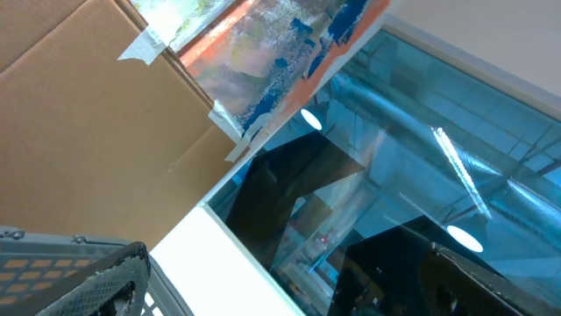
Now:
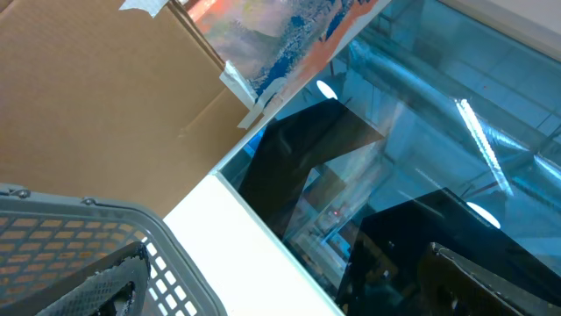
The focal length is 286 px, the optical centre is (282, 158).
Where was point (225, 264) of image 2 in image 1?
[214, 297]
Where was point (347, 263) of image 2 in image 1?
[335, 291]
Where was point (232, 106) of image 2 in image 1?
[220, 141]
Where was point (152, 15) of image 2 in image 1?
[148, 63]
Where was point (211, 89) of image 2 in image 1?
[200, 127]
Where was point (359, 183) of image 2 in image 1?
[345, 208]
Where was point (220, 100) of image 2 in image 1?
[208, 136]
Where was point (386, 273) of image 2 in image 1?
[375, 300]
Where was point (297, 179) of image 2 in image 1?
[283, 207]
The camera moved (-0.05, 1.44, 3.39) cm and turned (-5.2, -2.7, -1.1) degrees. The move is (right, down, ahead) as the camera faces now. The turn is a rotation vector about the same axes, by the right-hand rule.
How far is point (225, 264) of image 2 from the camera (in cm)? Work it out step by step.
Match in image 1: (214, 297)
Lens distortion: small
Without the rotation = (214, 297) rotated by (5.2, 2.7, 1.1) degrees = (228, 264)
Parallax in x = 228 − 225 = 3 px, too small to triangulate
Depth by eye ≈ 80.8 cm
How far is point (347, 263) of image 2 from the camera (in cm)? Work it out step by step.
Match in image 1: (335, 291)
Lens distortion: small
Without the rotation = (335, 291) rotated by (5.2, 2.7, 1.1) degrees = (345, 263)
Parallax in x = 345 − 347 = -2 px, too small to triangulate
Depth by eye ≈ 76.7 cm
